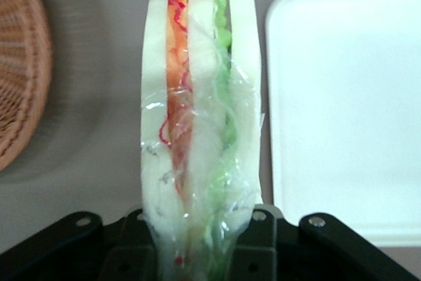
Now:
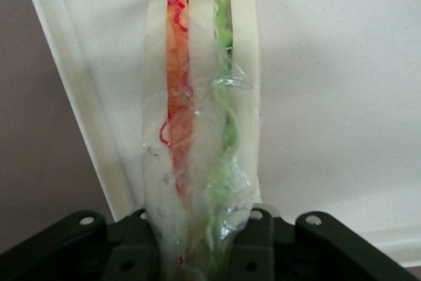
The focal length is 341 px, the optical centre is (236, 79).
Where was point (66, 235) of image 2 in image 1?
on the gripper
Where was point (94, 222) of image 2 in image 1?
on the gripper
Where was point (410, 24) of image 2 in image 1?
out of view
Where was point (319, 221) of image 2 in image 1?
on the gripper
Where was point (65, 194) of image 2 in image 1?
hidden
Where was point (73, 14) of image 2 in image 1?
[282, 70]
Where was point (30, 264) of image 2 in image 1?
on the gripper
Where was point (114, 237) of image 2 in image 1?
on the gripper
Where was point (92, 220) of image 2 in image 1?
on the gripper
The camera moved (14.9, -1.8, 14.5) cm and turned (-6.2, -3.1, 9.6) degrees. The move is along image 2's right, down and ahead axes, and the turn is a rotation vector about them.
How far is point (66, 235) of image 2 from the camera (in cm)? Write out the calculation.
In image 1: it moves with the camera, so can't triangulate
Depth ≈ 10.4 cm
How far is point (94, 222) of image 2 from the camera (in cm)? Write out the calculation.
In image 1: it moves with the camera, so can't triangulate
Depth ≈ 11.2 cm
